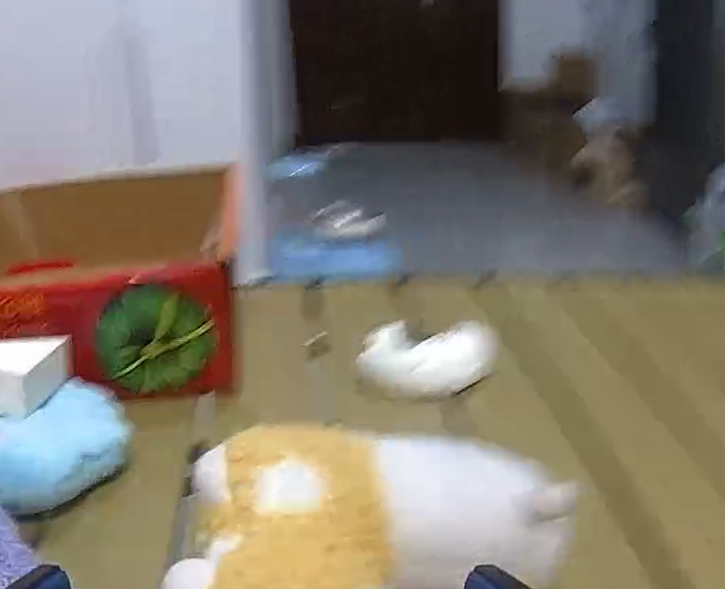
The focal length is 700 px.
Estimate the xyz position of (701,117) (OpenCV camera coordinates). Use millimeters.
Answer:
(1163, -631, 2151)

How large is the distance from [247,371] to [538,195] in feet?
9.051

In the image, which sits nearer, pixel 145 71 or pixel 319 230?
pixel 145 71

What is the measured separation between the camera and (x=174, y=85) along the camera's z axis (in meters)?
1.466

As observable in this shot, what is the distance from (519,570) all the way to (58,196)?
1.506 feet

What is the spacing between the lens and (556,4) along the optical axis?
3.647 m

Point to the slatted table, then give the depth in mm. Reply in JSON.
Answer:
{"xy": [652, 429], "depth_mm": 322}

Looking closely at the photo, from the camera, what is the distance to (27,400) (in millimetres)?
267

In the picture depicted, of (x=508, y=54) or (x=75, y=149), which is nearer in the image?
(x=75, y=149)

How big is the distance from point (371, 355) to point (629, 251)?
6.957 ft

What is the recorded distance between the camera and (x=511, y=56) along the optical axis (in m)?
3.749

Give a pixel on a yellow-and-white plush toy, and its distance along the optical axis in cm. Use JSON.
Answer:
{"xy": [332, 563], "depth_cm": 16.0}

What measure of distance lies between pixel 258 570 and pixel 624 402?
0.249 meters

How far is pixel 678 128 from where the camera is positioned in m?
2.331

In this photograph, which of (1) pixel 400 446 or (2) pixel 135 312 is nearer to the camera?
(1) pixel 400 446

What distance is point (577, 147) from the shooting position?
9.727 feet

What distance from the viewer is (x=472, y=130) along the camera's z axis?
388.2 cm

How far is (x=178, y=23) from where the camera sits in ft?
4.674

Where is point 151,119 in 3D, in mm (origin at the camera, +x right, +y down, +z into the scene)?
(-456, -400, 1484)
